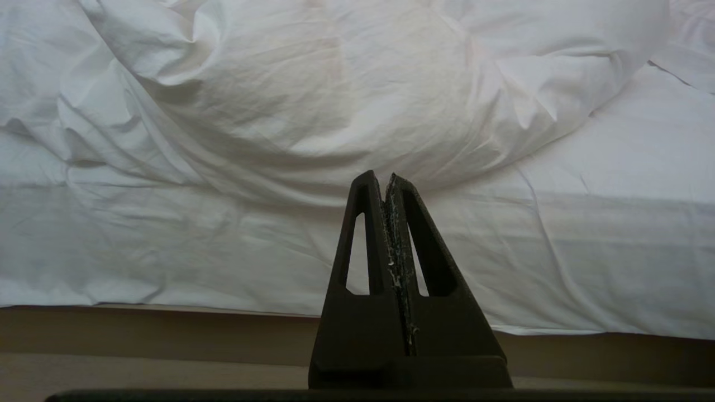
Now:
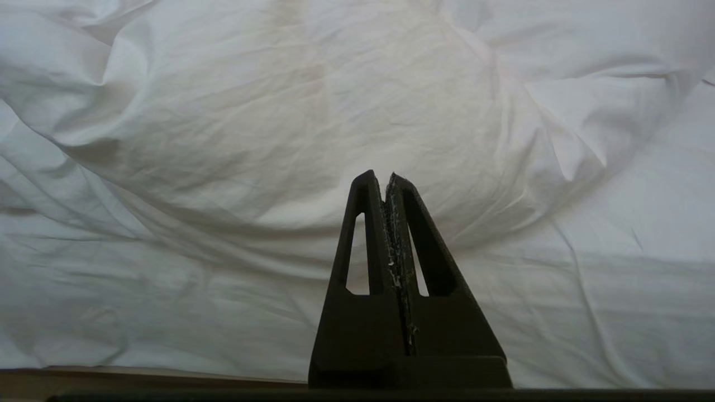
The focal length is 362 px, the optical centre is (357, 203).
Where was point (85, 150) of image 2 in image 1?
[177, 89]
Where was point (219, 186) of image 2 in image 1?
[265, 121]
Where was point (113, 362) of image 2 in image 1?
[152, 300]
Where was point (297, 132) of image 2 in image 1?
[320, 84]
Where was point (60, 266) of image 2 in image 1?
[117, 210]
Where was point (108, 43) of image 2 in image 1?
[188, 17]
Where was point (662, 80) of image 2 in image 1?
[607, 58]
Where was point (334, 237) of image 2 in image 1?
[346, 166]
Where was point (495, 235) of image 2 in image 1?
[470, 174]
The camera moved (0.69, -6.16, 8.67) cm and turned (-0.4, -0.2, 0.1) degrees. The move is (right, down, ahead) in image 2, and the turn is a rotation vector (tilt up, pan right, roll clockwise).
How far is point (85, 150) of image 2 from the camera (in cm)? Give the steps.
Match in image 1: (177, 89)
Lens distortion: small
Corrected for the turn = (177, 89) rotated by (0.4, 0.2, -0.1) degrees = (178, 87)
Shift in x = 178 - 85 = 93 px
Pixels from centre = 178 - 357 = -179 px
Depth = (focal length * move right - pixels from centre * move ahead) / shift = (362 * 0.69 - (-179) * 8.67) / 93 = (249.78 - (-1551.93)) / 93 = 1801.71 / 93 = 19.4 cm
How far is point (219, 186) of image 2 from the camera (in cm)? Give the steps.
Match in image 1: (265, 121)
Lens distortion: small
Corrected for the turn = (265, 121) rotated by (0.4, 0.2, -0.1) degrees = (266, 119)
Shift in y = 119 - 186 = -67 px
Pixels from centre = 119 - 203 = -84 px
Depth = (focal length * move down - pixels from centre * move ahead) / shift = (362 * (-6.16) - (-84) * 8.67) / (-67) = (-2229.92 - (-728.28)) / (-67) = -1501.64 / (-67) = 22.4 cm
